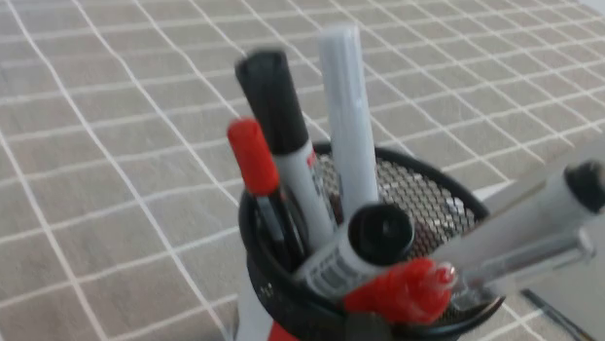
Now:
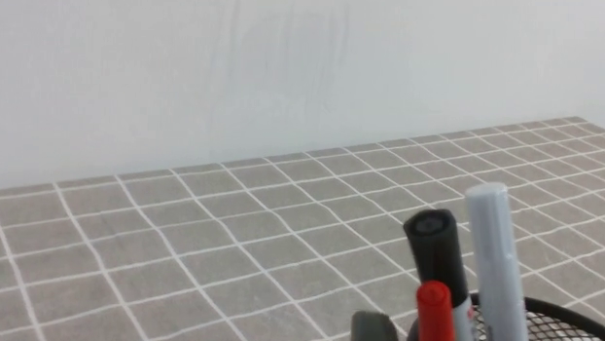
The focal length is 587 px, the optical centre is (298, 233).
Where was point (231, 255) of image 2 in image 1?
[126, 94]
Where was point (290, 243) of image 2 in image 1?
[194, 85]
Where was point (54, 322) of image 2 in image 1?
out of view
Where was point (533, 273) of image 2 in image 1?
[440, 130]
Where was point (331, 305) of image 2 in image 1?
[227, 152]
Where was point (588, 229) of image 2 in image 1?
[507, 89]
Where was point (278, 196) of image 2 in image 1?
[189, 33]
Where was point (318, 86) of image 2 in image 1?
out of view
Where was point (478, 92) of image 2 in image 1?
out of view
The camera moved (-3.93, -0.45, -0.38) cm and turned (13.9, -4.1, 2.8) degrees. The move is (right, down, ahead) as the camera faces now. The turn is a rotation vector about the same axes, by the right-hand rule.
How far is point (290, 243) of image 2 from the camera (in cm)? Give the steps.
Match in image 1: (194, 85)
Lens distortion: small
With the camera's turn undone = (194, 85) rotated by (-13.9, 4.1, -2.8) degrees = (236, 235)
Parallax in x = 236 - 290 = -54 px
Pixels from centre = 236 - 298 = -62 px
Depth = (focal length × move right - pixels from centre × move ahead) / parallax = (587 × (-3.93) - (-62) × (-0.38)) / (-54) = (-2306.91 - 23.56) / (-54) = -2330.47 / (-54) = 43.2 cm
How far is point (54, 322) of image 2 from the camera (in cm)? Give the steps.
Match in image 1: out of view, so can't triangulate
Depth by eye ≈ 33.2 cm
